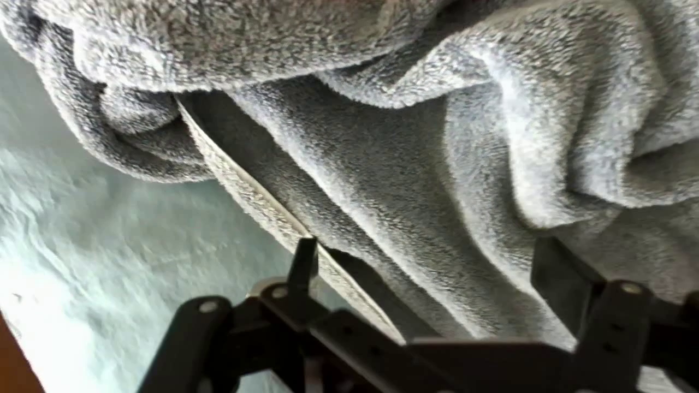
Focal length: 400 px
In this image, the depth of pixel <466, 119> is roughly 9.4 inches.
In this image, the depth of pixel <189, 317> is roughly 4.0 inches.
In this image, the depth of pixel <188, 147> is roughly 10.5 inches.
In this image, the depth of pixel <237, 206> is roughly 12.2 inches.
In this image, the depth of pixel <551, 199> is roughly 8.8 inches.
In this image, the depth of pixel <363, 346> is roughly 3.4 inches.
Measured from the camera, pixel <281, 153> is 10.5 inches away.
